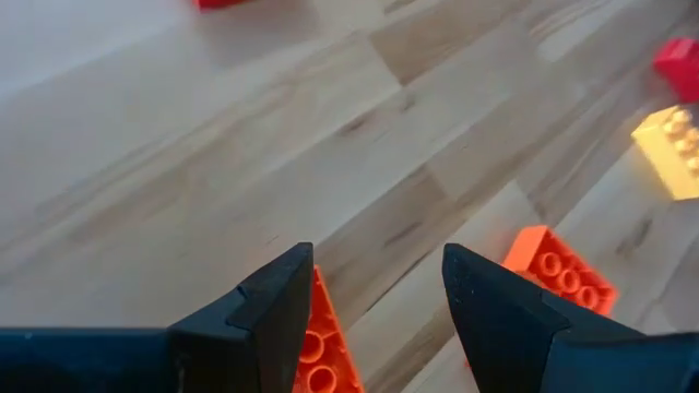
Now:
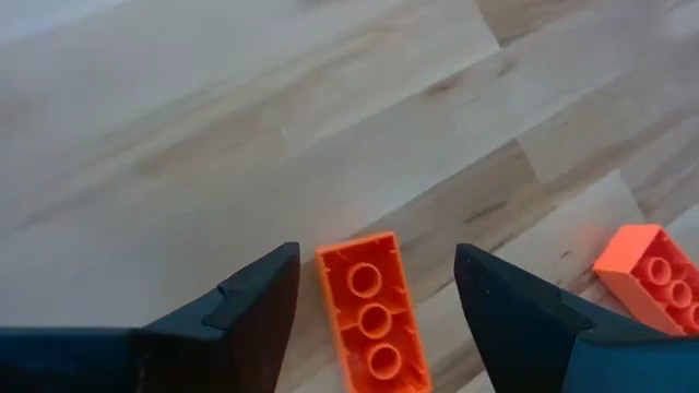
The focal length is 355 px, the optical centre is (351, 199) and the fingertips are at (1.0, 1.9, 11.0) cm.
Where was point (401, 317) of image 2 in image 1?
[333, 339]
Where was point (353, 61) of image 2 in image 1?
[271, 112]
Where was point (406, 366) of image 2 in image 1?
[343, 382]
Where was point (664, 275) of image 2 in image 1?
[555, 267]
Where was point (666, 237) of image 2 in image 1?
[552, 235]
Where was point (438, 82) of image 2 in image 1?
[349, 123]
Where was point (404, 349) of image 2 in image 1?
[339, 368]
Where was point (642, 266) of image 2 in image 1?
[537, 262]
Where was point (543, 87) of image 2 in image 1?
[443, 117]
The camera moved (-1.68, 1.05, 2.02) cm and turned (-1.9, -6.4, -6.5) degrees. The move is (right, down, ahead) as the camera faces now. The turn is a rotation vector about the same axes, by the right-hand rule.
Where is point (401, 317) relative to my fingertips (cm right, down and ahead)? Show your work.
Match in image 1: (333, 339)
Lens distortion: small
Without the rotation = (333, 339) rotated by (1.9, 6.4, 6.5) degrees = (358, 325)
Shift in x = 358 - 401 = -43 px
Pixels from centre = 358 - 351 = 7 px
Depth = (focal length × move right - pixels from centre × move ahead) / shift = (355 × (-1.68) - 7 × 2.02) / (-43) = (-596.4 - 14.14) / (-43) = -610.54 / (-43) = 14.2 cm
Right of the camera = (x - centre x) × depth / focal length = (401 - 351) × 14.2 / 355 = 2.0 cm
Down from the camera = (y - centre y) × depth / focal length = (317 - 199) × 14.2 / 355 = 4.7 cm
From the fingertips = (right, down, depth) - fingertips = (2.0, 4.7, 14.2) - (1.0, 1.9, 11.0) = (1.0, 2.8, 3.2) cm
If I closed now, would that point be between the fingertips? no
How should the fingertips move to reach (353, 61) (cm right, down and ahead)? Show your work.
Match in image 1: (271, 112)
Lens distortion: small
Without the rotation = (271, 112) rotated by (1.9, 6.4, 6.5) degrees = (322, 95)
Shift in y = 95 - 61 = 34 px
Pixels from centre = 95 - 199 = -104 px
Depth = (focal length × move down - pixels from centre × move ahead) / shift = (355 × 1.05 - (-104) × 2.02) / 34 = (372.75 - (-210.08)) / 34 = 582.83 / 34 = 17.1 cm
Right of the camera = (x - centre x) × depth / focal length = (353 - 351) × 17.1 / 355 = 0.1 cm
Down from the camera = (y - centre y) × depth / focal length = (61 - 199) × 17.1 / 355 = -6.6 cm
From the fingertips = (right, down, depth) - fingertips = (0.1, -6.6, 17.1) - (1.0, 1.9, 11.0) = (-0.9, -8.5, 6.1) cm
If I closed now, would that point be between the fingertips? no
